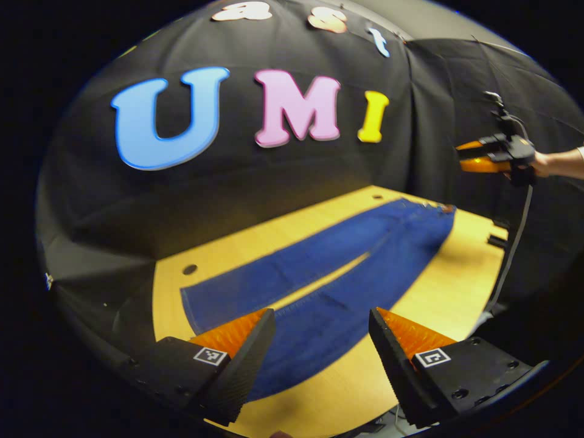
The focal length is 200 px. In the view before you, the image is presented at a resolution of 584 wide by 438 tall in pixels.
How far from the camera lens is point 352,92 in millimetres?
587

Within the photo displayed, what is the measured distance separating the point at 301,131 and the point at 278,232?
384mm

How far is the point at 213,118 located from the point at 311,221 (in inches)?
18.82

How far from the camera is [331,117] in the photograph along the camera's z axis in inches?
23.75

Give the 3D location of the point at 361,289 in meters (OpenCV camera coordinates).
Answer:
(0.136, 0.163, 0.354)

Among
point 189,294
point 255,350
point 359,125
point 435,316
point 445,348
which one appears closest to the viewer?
point 445,348

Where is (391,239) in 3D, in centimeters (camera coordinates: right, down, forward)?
(27.8, 6.7, 49.4)

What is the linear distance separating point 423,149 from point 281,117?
0.862m

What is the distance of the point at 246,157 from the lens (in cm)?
54.8

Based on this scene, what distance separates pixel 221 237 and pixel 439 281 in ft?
2.131

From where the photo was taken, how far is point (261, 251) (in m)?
0.531

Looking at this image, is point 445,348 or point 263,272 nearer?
point 445,348

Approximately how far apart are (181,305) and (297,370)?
30.6 cm

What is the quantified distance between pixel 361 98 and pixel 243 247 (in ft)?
2.555

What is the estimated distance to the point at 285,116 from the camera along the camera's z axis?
0.532 metres

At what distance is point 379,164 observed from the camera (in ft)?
2.870

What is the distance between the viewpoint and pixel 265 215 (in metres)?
0.687

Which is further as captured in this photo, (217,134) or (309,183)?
(309,183)

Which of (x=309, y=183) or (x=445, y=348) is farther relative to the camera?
(x=309, y=183)

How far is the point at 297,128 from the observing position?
57.1cm

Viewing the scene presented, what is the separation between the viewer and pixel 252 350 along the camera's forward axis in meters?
0.081

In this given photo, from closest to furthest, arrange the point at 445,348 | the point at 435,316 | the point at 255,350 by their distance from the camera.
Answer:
the point at 445,348
the point at 255,350
the point at 435,316

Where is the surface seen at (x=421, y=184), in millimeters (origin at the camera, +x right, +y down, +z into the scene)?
(762, -244, 956)
